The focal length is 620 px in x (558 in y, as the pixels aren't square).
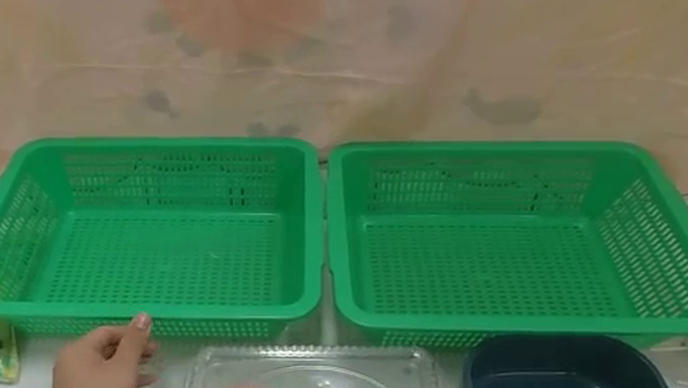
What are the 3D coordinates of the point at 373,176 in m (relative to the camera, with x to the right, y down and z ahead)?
(0.033, -0.022, 0.743)

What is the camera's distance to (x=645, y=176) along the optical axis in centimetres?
70.1

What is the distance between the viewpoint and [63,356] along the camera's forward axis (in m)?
0.472

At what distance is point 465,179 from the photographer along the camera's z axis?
0.745 m

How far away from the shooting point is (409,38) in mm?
609

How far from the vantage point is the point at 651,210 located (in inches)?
27.01

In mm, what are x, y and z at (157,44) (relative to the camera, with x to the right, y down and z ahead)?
(-184, -163, 604)

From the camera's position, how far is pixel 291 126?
0.693 meters

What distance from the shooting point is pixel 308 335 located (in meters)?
0.641

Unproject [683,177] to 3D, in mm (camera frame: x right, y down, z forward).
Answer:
(377, -19, 760)

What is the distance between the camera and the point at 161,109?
677mm

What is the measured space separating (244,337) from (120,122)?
0.300 metres

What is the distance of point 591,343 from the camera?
2.106 feet
